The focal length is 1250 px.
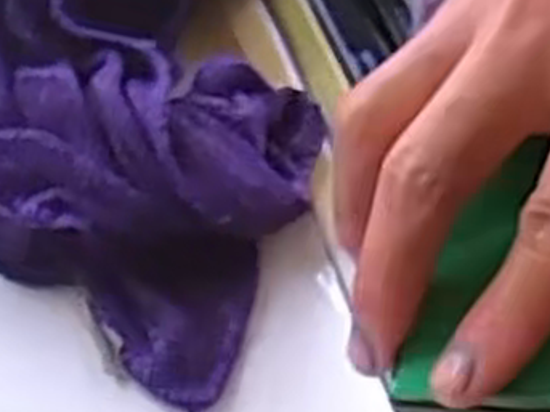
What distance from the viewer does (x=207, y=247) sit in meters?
0.349

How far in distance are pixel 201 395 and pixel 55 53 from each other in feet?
0.355

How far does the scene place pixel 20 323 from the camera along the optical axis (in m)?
0.349

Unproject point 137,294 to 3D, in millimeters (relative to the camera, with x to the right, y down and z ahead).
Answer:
(-38, 24, 351)

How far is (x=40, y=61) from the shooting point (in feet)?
1.207

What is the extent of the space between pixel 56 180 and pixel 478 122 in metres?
0.129

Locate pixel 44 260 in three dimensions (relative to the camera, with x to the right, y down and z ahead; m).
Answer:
(-0.063, 0.015, 0.351)

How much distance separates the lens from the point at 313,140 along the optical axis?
37.6 centimetres

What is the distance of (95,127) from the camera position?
0.350m

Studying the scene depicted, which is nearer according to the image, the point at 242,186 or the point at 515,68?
the point at 515,68

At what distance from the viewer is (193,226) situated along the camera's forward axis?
1.139ft

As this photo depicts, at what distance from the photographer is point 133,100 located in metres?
0.350

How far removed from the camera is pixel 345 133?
299 millimetres

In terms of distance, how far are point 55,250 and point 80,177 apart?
2.1cm

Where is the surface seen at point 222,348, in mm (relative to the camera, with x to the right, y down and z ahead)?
(-14, 39, 349)

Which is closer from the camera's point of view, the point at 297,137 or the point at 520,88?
the point at 520,88

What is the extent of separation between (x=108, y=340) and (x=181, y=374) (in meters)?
0.022

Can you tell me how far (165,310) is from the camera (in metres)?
0.350
